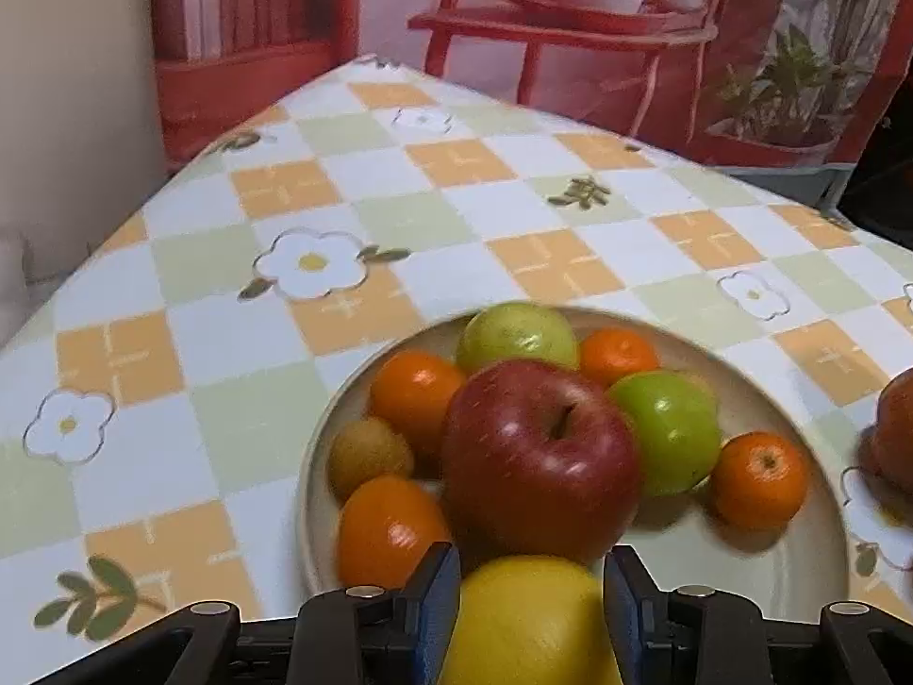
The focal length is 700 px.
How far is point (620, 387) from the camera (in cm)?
24.7
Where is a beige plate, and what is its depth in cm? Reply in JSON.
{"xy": [825, 512], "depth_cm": 25.1}
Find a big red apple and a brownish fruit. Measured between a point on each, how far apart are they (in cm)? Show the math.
Big red apple: at (541, 462), depth ~ 19.5 cm
Brownish fruit: at (371, 456), depth ~ 22.2 cm
Difference across the image ~ 5.4 cm
Depth difference = 22.2 - 19.5 = 2.7 cm
Distance = sqrt(difference across the image**2 + depth difference**2) = sqrt(5.4**2 + 2.7**2) = 6.0 cm
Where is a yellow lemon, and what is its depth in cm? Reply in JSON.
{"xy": [531, 663], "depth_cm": 14.7}
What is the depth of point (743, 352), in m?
0.34
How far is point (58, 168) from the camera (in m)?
0.86
